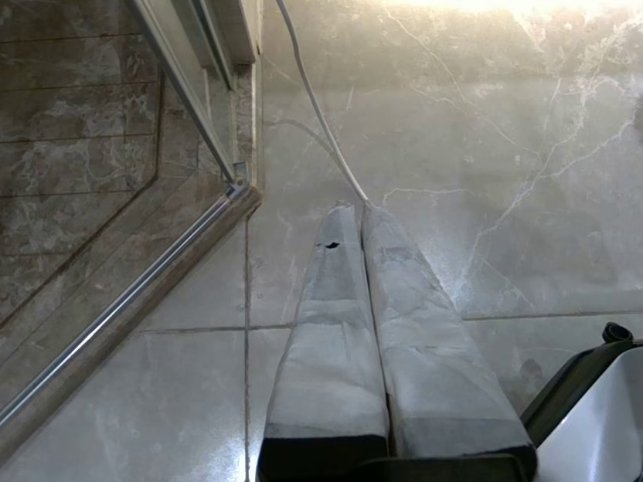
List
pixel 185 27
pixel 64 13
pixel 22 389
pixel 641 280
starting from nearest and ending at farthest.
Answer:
pixel 185 27 → pixel 22 389 → pixel 641 280 → pixel 64 13

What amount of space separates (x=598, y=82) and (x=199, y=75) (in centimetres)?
52.9

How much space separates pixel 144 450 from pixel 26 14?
0.611 meters

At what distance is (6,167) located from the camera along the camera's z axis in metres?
0.622

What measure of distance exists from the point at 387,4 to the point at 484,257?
0.387 meters

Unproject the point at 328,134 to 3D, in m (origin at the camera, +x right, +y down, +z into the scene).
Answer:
(0.008, -0.140, 0.656)

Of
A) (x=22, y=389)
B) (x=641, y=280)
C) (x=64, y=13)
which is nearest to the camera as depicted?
(x=22, y=389)

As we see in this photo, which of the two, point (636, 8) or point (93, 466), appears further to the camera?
point (636, 8)

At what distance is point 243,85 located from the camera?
0.629 metres

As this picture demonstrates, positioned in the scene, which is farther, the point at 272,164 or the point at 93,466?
the point at 272,164

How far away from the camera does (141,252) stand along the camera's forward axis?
57.5 centimetres

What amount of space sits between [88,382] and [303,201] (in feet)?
1.097

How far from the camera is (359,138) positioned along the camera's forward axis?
0.654 m

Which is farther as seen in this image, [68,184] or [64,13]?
[64,13]

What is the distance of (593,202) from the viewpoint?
631 millimetres

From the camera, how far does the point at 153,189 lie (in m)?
0.611

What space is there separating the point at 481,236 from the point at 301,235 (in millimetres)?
225

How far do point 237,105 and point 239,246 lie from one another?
0.581 ft

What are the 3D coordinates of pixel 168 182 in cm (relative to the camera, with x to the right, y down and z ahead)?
(-19.1, -7.2, 61.3)

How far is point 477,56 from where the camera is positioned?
0.686 metres

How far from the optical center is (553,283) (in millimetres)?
604

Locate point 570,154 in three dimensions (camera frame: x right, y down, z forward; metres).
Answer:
(0.323, -0.112, 0.648)

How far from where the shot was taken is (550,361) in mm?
580
